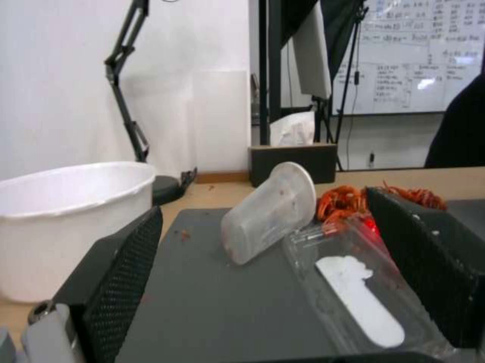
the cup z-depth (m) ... 0.34
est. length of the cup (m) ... 0.16
